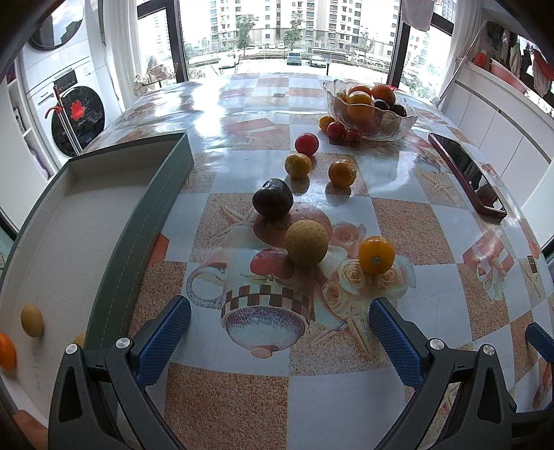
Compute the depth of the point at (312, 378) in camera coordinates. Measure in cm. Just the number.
9.1
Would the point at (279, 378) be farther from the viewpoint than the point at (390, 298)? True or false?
False.
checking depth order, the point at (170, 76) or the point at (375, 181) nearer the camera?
point at (375, 181)
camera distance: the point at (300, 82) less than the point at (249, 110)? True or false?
False.
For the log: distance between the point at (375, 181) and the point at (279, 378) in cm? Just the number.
17.3
